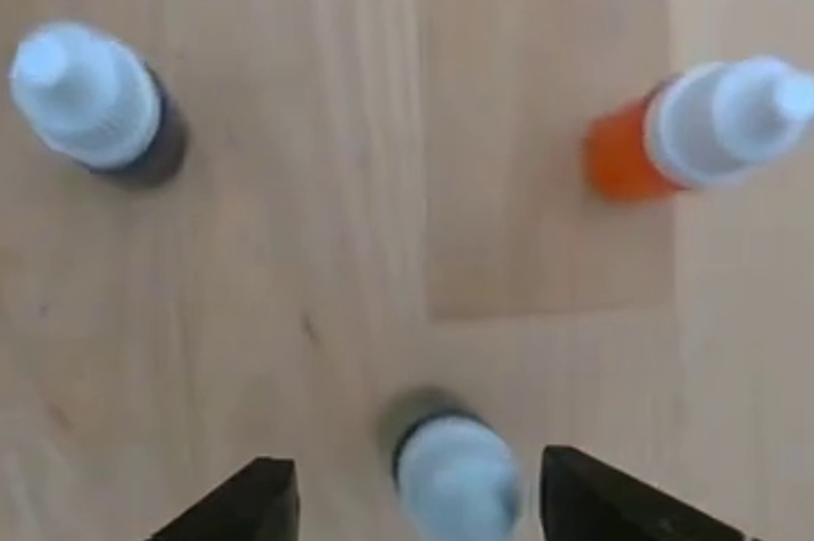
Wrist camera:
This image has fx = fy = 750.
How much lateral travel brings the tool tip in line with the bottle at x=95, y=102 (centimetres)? Left 4.3 centimeters
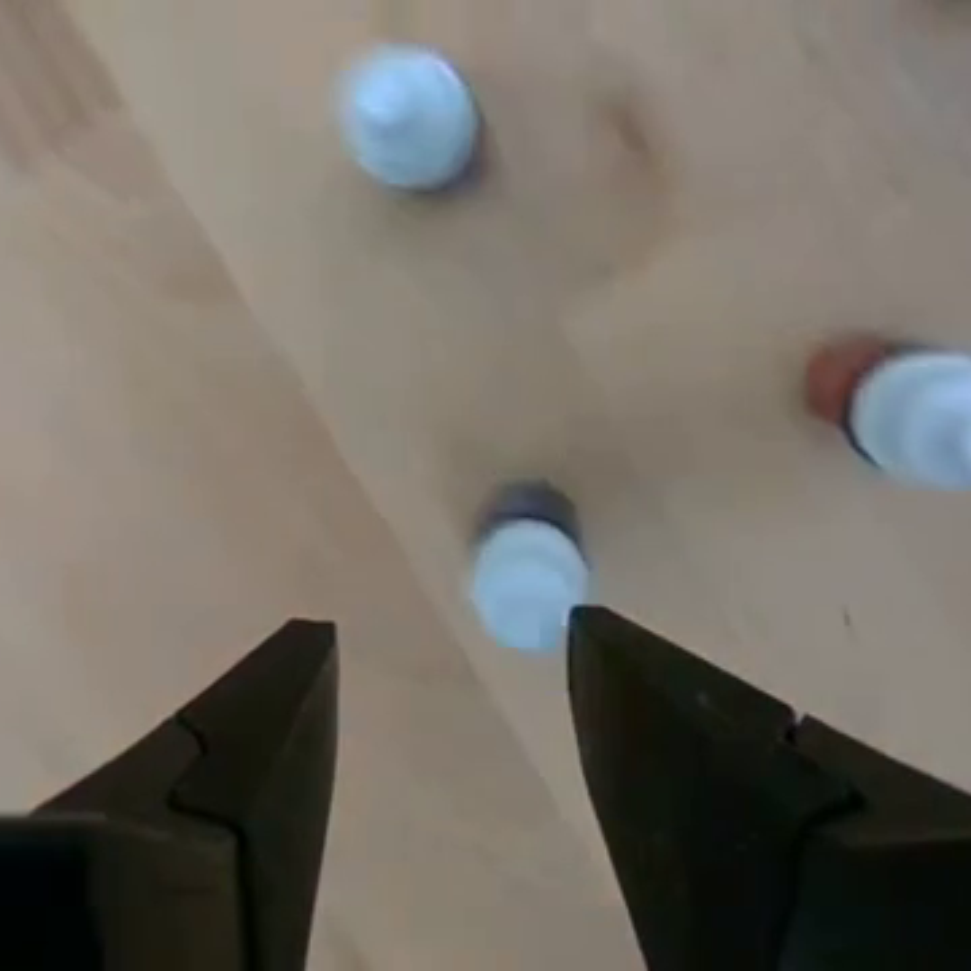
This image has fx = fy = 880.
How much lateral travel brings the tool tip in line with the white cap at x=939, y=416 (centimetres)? Right 6.0 centimeters
